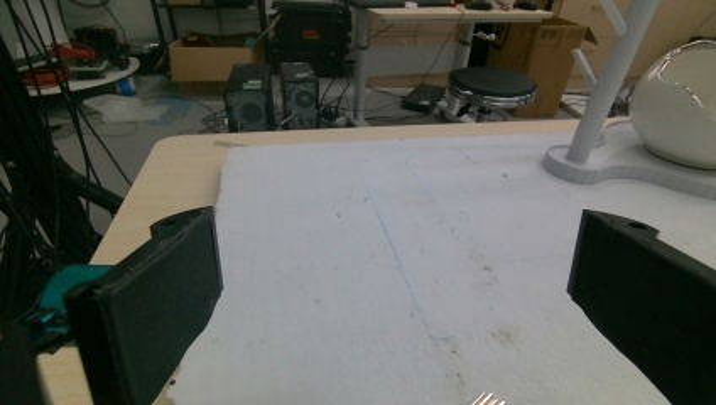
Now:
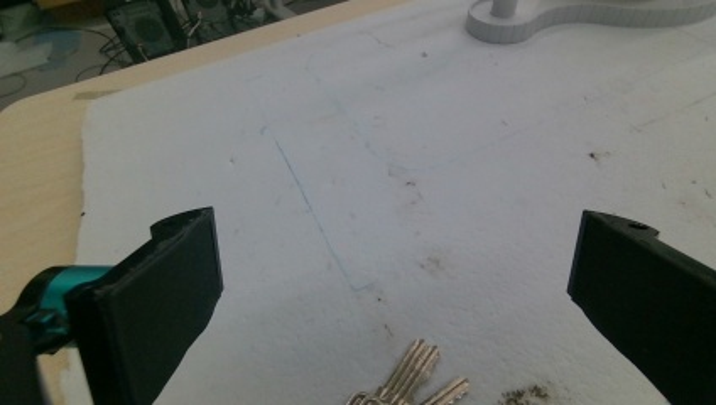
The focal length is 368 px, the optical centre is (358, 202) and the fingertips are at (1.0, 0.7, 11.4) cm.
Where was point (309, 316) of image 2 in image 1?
[391, 349]
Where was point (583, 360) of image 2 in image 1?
out of view
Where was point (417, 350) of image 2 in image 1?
[485, 400]
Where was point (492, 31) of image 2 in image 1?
[566, 170]
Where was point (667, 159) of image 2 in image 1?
out of view
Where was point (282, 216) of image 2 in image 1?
[376, 267]
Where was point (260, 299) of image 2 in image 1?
[351, 325]
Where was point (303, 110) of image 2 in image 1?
[400, 193]
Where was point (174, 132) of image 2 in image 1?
[294, 184]
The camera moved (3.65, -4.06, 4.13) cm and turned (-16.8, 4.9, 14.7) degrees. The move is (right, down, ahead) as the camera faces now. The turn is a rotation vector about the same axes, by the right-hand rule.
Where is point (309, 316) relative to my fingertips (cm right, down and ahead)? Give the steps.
In image 1: (391, 349)
Lens distortion: small
Without the rotation = (391, 349) rotated by (16.8, -4.9, -14.7) degrees = (379, 226)
Parallax in y = 226 - 316 = -90 px
Pixels from centre = 226 - 202 = 24 px
Depth = (focal length · move down - pixels from centre · move ahead) / parallax = (368 · (-4.06) - 24 · 4.13) / (-90) = (-1494.08 - 99.12) / (-90) = -1593.2 / (-90) = 17.7 cm
Right of the camera = (x - centre x) · depth / focal length = (309 - 358) · 17.7 / 368 = -2.4 cm
Down from the camera = (y - centre y) · depth / focal length = (316 - 202) · 17.7 / 368 = 5.5 cm
Offset = (right, down, depth) - fingertips = (-2.4, 5.5, 17.7) - (1.0, 0.7, 11.4) = (-3.4, 4.8, 6.3) cm
Between the fingers? no
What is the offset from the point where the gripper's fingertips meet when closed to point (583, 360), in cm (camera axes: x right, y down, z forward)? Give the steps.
In image 1: out of view, so can't triangulate
Depth by eye ≈ 15.6 cm
Right of the camera ≈ 9.7 cm
Down from the camera ≈ 6.8 cm
Offset = (right, down, depth) - fingertips = (9.7, 6.8, 15.6) - (1.0, 0.7, 11.4) = (8.7, 6.1, 4.2) cm
Between the fingers? no
